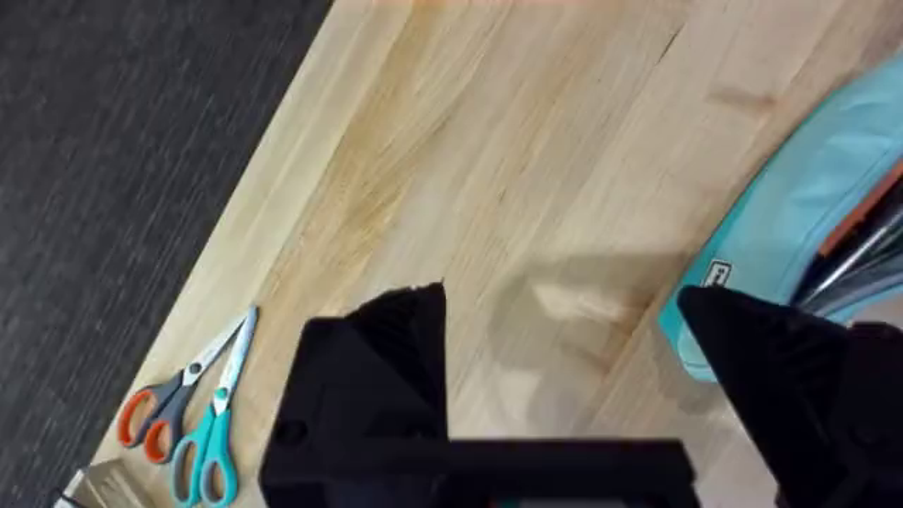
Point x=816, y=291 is 1.3 inches above the table.
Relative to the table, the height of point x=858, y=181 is 3.4 inches.
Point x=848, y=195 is 3.4 inches above the table.
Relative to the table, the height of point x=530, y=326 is 0.0 inches.
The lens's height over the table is 16.5 inches.
